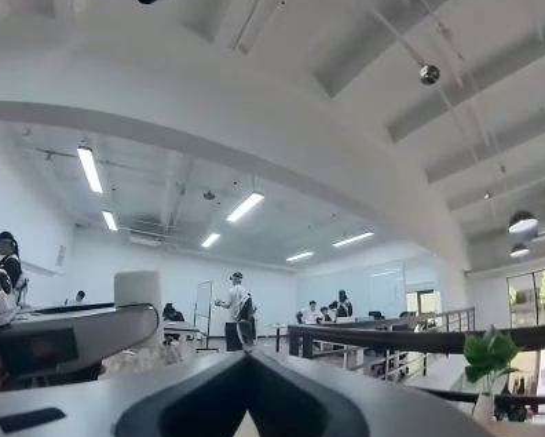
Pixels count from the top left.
Operator: How long would a straight line from the point at [299, 61] to the point at [183, 126] be (feet)?
Robot: 5.6 ft
Operator: Of the point at [329, 236] and the point at [299, 61], which sits deeper in the scene?
Robot: the point at [329, 236]
Operator: Next: depth of the point at [388, 93] minus depth of the point at [302, 159]. Measure in feet.
Robot: 2.5 ft
Operator: How far would I have to move to get from the point at [329, 236] to the point at [175, 276] in a straight line (feet)?
Robot: 14.7 ft
Operator: Compute the depth of the point at [183, 126] in camera coordinates. Measure in feet.
Robot: 4.0 ft
Operator: Report the depth value at the point at [175, 276]. Measure in feet.
Robot: 17.2 ft
